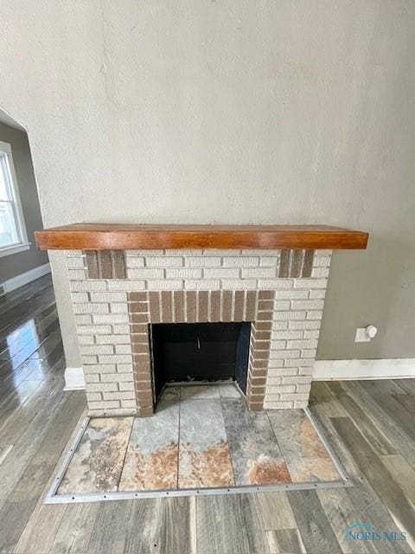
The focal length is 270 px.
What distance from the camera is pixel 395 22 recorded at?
145 cm

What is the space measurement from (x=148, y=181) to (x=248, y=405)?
1.53m

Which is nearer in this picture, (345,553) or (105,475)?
(345,553)

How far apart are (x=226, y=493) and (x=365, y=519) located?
60 centimetres

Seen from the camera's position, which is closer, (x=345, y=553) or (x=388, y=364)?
(x=345, y=553)

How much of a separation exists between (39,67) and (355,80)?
169 cm

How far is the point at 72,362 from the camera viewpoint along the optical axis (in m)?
1.92

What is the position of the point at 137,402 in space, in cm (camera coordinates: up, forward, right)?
(-78, 170, -44)

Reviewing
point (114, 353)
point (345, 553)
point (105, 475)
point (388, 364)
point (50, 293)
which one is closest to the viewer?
point (345, 553)

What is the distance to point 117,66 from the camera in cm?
141

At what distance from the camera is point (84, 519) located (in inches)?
46.0

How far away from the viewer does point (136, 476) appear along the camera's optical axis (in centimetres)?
135

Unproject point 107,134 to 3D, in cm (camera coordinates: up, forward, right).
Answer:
(78, 150, -55)

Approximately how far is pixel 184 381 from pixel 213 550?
1012mm

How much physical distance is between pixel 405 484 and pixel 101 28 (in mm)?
2714

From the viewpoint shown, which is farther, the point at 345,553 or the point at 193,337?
the point at 193,337

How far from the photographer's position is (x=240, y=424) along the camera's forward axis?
1.66 meters

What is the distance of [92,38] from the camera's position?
1.38 metres

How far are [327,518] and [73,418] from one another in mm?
1474

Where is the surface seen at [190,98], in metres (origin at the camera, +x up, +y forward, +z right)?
(0.96, 1.46, -0.09)

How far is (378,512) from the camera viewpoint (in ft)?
3.98

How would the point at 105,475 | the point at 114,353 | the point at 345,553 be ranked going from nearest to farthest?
the point at 345,553
the point at 105,475
the point at 114,353

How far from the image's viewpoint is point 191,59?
141 centimetres
